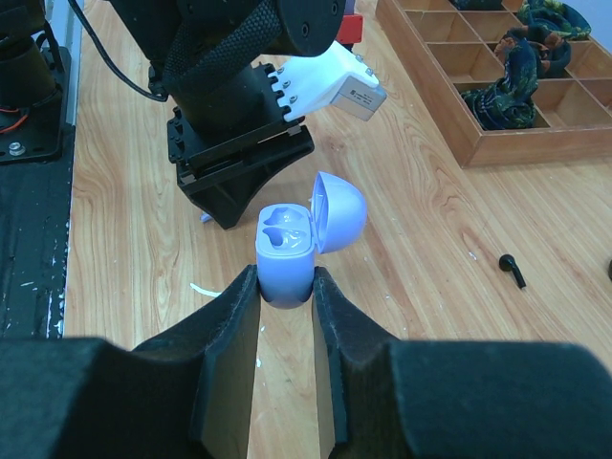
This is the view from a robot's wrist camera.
How far apart, point to point, are the spot at <360, 147> and the lavender charging case at pixel <287, 256>, in inches? Digits only. Answer: 12.8
What is the distance between the camera and the lavender charging case at pixel <287, 256>, in inches? Digits only. Answer: 4.7
I'd like the distance from the camera to the spot at <17, 145>. In inches, please. Digits only. Answer: 14.3
